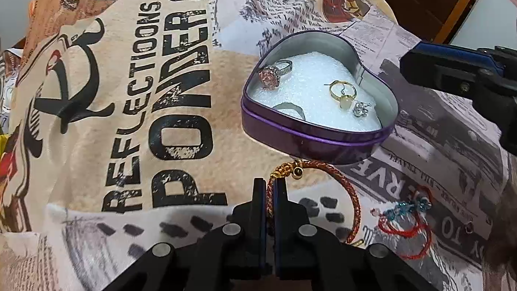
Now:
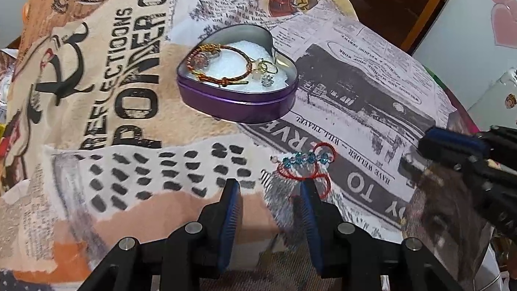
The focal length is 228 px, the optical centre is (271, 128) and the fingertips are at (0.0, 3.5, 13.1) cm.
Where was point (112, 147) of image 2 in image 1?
[156, 210]
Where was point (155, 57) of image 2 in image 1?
[203, 69]
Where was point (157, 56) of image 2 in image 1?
[205, 68]
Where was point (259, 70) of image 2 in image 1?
[349, 95]
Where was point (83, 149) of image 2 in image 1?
[108, 211]
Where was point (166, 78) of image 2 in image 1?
[221, 100]
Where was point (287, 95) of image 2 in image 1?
[387, 130]
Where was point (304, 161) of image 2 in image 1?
[405, 212]
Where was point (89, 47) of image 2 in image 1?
[104, 51]
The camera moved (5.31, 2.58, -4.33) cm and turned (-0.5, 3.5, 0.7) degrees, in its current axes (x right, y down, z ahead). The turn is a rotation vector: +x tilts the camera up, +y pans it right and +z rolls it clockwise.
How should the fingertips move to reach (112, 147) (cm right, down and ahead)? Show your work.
Same point in image 1: (156, 210)
Lens distortion: too large to triangulate
Depth by eye ≈ 13.5 cm
Right of the camera ≈ -11.5 cm
Down from the camera ≈ 1.4 cm
From the fingertips = (right, down, depth) - fingertips = (-11.5, 1.4, 13.5) - (0.0, 3.5, 13.1) = (-11.5, -2.1, 0.4) cm
Between the fingers? no
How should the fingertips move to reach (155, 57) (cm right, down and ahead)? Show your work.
Same point in image 1: (203, 69)
Lens distortion: too large to triangulate
Depth by eye ≈ 18.5 cm
Right of the camera ≈ -10.8 cm
Down from the camera ≈ -6.6 cm
From the fingertips = (right, down, depth) - fingertips = (-10.8, -6.6, 18.5) - (0.0, 3.5, 13.1) = (-10.8, -10.1, 5.4) cm
Between the fingers? no
